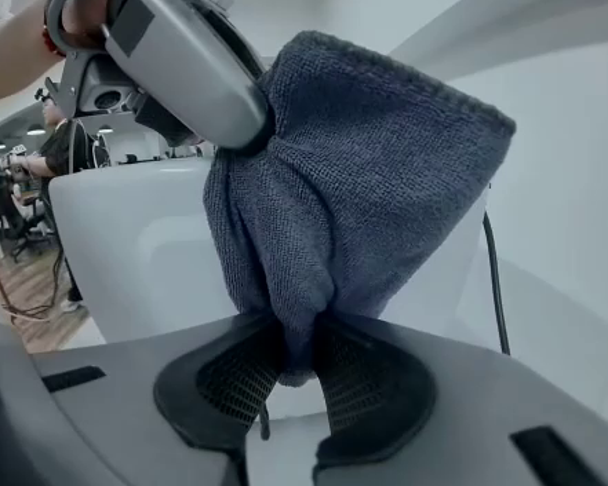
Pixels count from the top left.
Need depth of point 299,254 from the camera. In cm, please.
Around 8.3 centimetres.
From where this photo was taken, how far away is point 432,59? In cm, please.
57.2 centimetres from the camera.
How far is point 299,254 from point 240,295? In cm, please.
About 4.0 centimetres apart.
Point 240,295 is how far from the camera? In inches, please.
I'd estimate 4.0 inches.
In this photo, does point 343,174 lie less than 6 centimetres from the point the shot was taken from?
no
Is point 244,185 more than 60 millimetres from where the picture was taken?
yes
